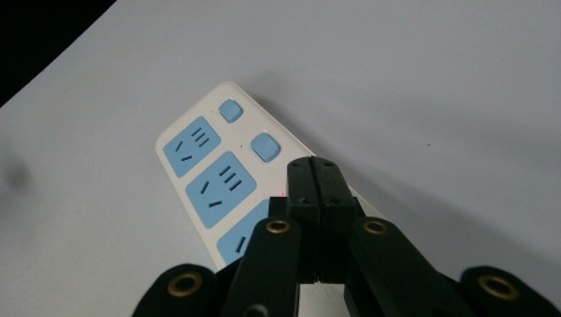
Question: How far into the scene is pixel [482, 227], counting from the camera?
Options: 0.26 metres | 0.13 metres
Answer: 0.13 metres

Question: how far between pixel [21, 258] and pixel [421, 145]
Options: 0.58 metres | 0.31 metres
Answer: 0.31 metres

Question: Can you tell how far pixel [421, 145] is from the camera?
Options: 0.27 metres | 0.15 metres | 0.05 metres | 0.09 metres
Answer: 0.15 metres

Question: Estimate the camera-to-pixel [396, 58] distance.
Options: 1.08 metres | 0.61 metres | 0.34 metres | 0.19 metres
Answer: 0.19 metres

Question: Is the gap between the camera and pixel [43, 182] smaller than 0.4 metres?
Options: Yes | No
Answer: Yes

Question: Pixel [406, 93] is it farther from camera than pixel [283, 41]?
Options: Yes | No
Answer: No

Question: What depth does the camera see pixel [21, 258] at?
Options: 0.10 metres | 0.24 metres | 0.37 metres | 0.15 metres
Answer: 0.24 metres

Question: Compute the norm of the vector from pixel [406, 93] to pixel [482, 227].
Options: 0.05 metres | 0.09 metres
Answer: 0.09 metres

